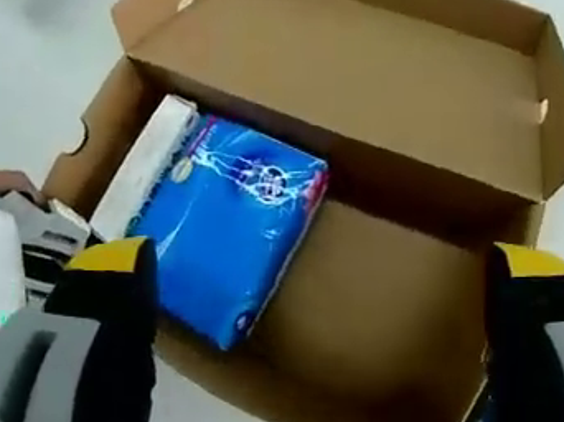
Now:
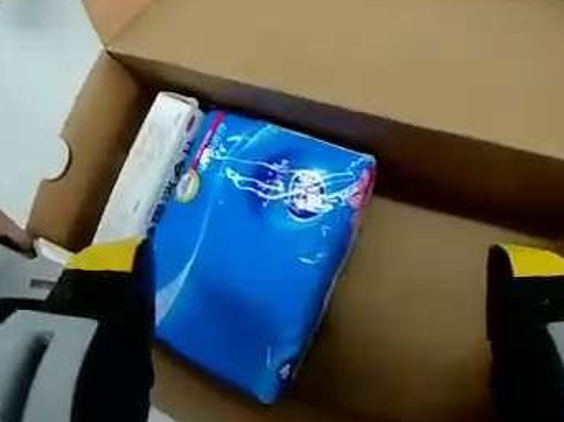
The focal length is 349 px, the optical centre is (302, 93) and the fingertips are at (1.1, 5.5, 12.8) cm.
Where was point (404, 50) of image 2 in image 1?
[358, 85]
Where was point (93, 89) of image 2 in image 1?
[112, 84]
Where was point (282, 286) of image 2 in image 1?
[245, 255]
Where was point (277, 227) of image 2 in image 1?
[247, 207]
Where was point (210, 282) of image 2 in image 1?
[190, 249]
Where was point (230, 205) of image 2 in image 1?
[212, 188]
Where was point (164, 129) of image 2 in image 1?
[167, 124]
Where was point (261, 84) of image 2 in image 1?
[246, 99]
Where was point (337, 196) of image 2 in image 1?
[295, 189]
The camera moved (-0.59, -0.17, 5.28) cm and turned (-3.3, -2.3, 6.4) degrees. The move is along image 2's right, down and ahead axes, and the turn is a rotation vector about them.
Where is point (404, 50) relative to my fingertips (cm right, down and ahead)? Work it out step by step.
In image 1: (358, 85)
Lens distortion: too large to triangulate
Depth ≈ 15.9 cm
Right of the camera ≈ 4.8 cm
Down from the camera ≈ -2.1 cm
From the fingertips = (right, down, depth) - fingertips = (4.8, -2.1, 15.9) - (1.1, 5.5, 12.8) = (3.7, -7.6, 3.1) cm
Between the fingers? no
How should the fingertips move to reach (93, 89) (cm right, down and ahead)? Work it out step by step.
In image 1: (112, 84)
Lens distortion: too large to triangulate
Depth ≈ 18.3 cm
Right of the camera ≈ -12.6 cm
Down from the camera ≈ -0.2 cm
From the fingertips = (right, down, depth) - fingertips = (-12.6, -0.2, 18.3) - (1.1, 5.5, 12.8) = (-13.7, -5.7, 5.5) cm
Between the fingers? no
